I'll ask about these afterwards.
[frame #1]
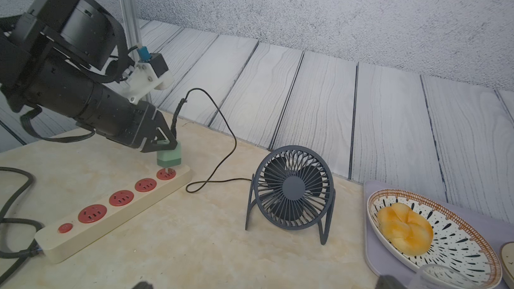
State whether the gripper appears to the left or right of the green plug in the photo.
Right.

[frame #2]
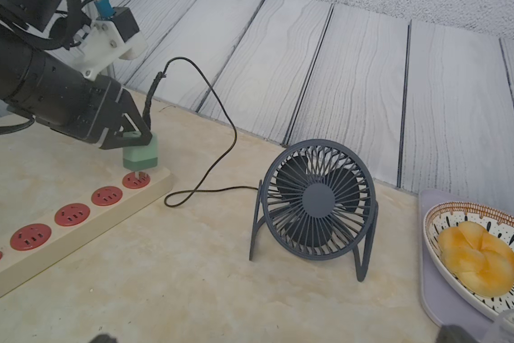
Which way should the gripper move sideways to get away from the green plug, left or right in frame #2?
Right.

